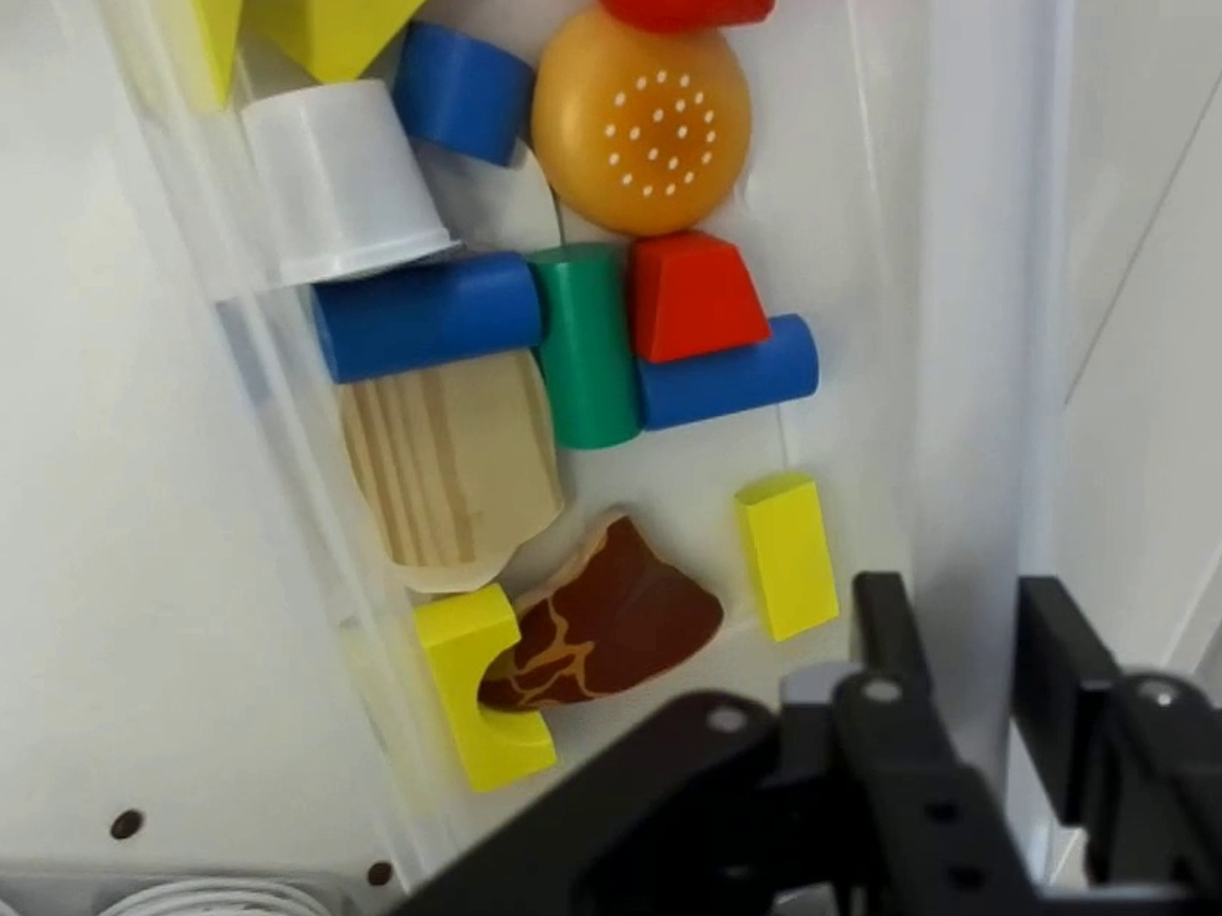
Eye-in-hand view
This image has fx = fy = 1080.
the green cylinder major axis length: 6.3 cm
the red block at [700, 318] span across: 3.9 cm
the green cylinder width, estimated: 2.8 cm
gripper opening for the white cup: 4.0 cm
